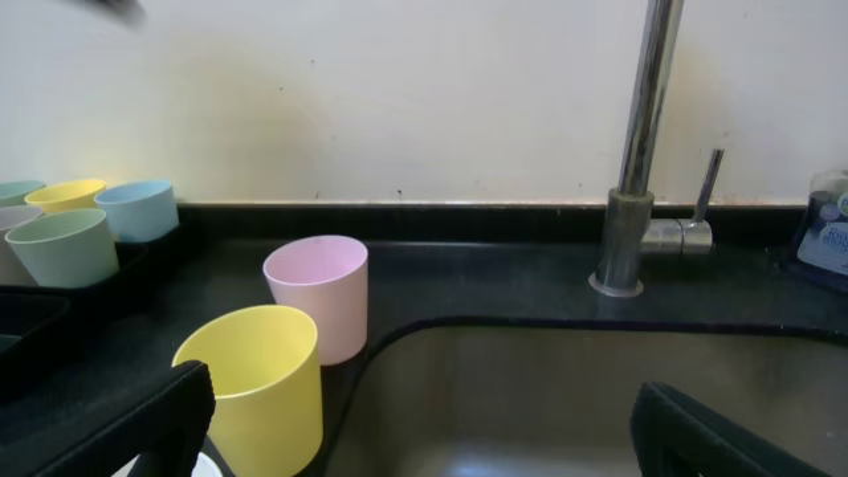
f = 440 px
If this photo were flipped vertically, which side of the tap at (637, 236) would the pink cup appear on, right or left?
Answer: left
Suppose the frame gets spun around a half turn. Would the tap then be to the right or left of the pink cup?
Answer: left
